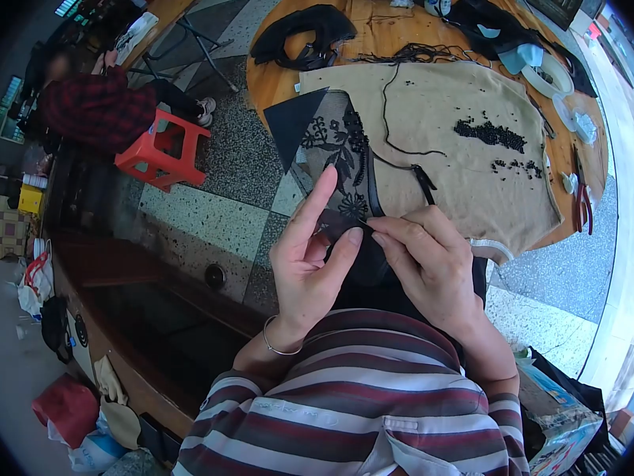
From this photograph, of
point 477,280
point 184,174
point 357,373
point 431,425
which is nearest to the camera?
point 431,425

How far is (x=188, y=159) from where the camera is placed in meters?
1.162

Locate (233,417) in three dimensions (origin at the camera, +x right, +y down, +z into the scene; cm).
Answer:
(-7.8, 16.6, 17.0)

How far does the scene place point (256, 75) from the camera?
0.419m

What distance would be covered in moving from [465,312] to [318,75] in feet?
1.428

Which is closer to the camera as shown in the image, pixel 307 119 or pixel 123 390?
pixel 307 119

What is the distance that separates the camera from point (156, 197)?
1.401 meters

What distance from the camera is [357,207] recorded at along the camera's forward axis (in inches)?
8.01

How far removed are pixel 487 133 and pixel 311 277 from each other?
36.3cm

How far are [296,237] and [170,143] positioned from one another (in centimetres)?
172.1

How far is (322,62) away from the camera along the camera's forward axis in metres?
0.370

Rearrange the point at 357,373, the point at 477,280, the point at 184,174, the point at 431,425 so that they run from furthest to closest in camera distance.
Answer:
the point at 184,174, the point at 477,280, the point at 357,373, the point at 431,425

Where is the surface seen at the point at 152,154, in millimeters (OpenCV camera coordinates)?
(-797, -406, 932)

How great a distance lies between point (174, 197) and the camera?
1.353m

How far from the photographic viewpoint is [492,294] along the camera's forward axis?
878 millimetres

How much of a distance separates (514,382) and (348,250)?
1.083 ft

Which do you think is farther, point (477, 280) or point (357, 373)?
point (477, 280)

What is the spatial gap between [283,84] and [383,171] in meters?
0.261

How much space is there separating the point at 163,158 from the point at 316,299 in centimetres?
123.3

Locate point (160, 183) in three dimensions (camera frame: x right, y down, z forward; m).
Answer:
(-0.981, -0.345, 1.273)

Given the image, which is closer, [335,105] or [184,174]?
[335,105]

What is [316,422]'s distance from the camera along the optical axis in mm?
167

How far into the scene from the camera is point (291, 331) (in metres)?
0.226
